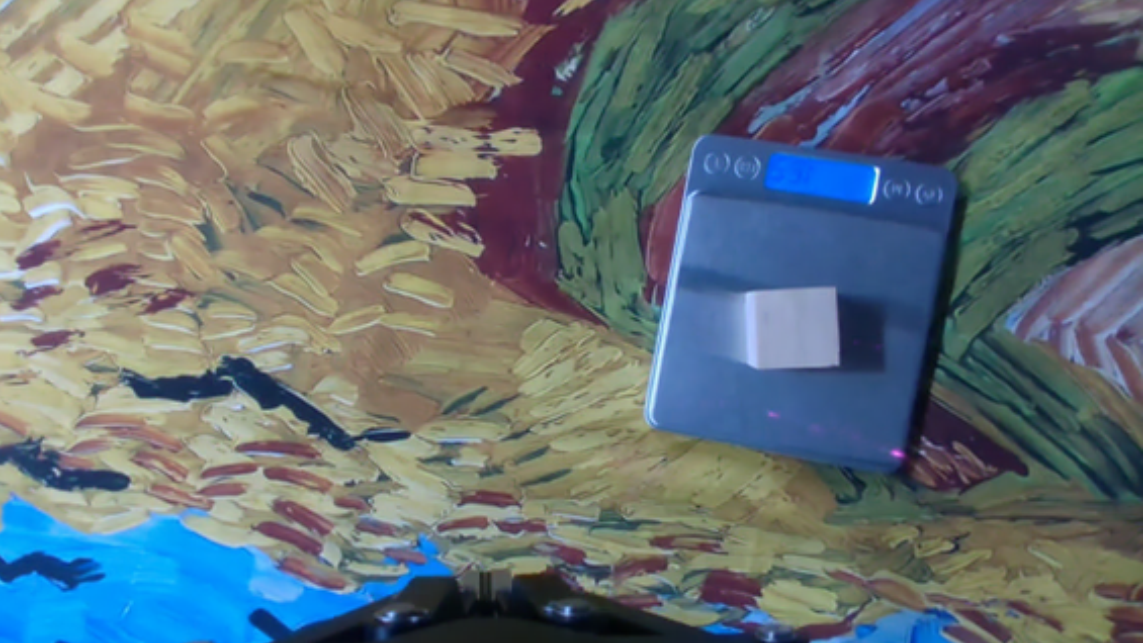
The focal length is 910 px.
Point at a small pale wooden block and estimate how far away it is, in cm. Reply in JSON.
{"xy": [789, 316], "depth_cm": 34.7}
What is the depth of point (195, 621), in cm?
43.1
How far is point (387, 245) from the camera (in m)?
0.412
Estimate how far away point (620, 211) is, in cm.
39.8
